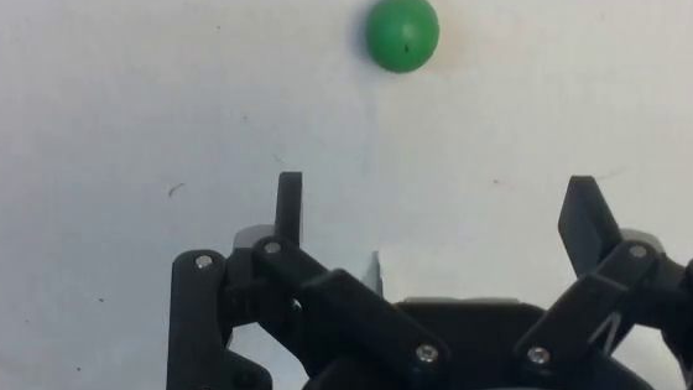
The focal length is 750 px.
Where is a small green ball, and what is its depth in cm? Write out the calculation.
Position in the image: (404, 29)
Opposite edges: (366, 32), (438, 32)
Size in the image = 438 - 366 = 72 px
Physical size ~ 4.0 cm
Depth = focal length * physical size / size in the image = 750 * 4.0 / 72 = 41.7 cm
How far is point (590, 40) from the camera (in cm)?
45.5
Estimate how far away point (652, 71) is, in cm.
46.5
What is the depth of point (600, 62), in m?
0.463
